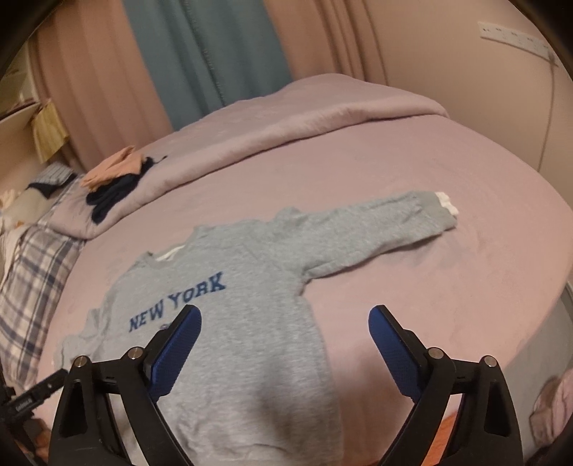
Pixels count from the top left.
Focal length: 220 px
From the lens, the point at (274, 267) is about 0.296 m away.
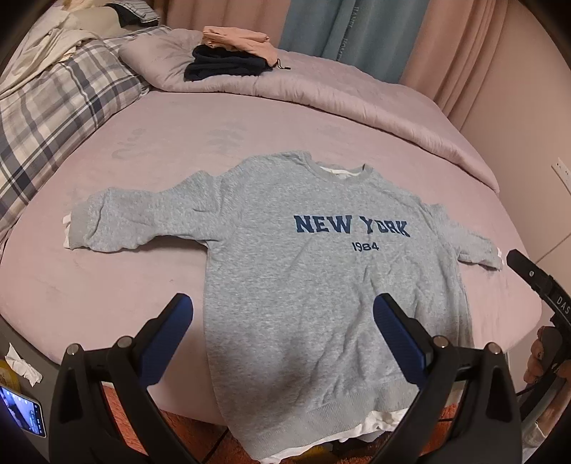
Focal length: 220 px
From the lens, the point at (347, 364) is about 0.199 m away.
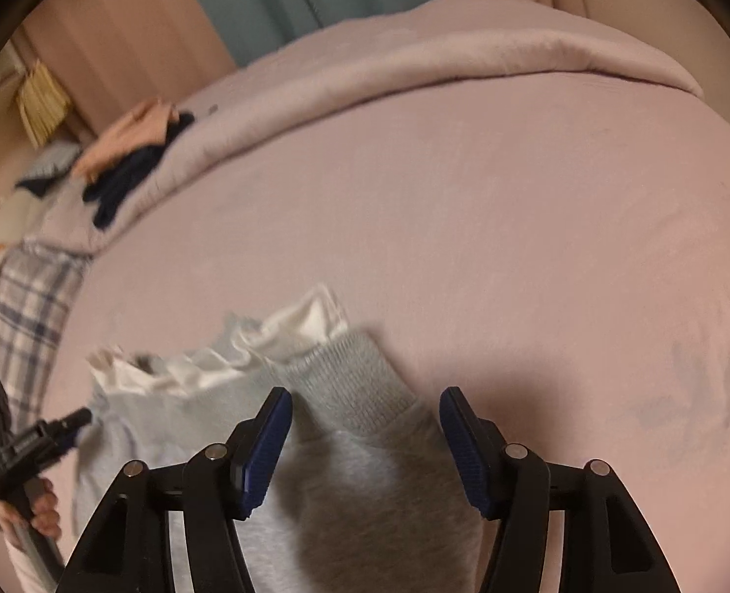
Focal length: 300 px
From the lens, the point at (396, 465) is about 0.134 m away.
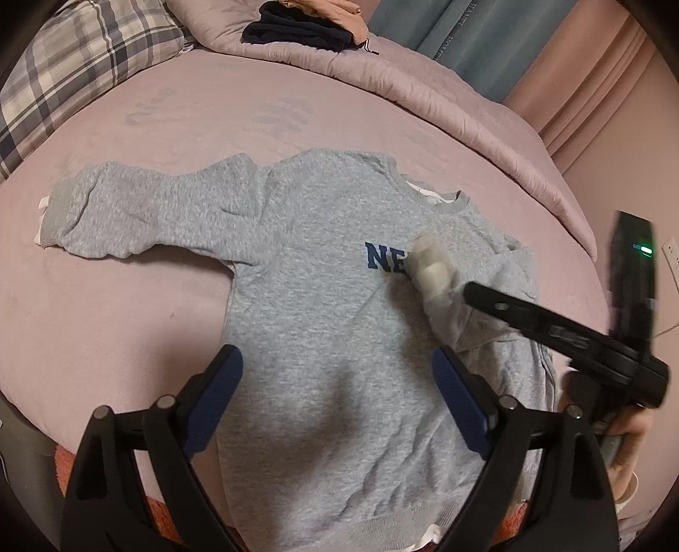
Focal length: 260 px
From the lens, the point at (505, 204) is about 0.480 m away.
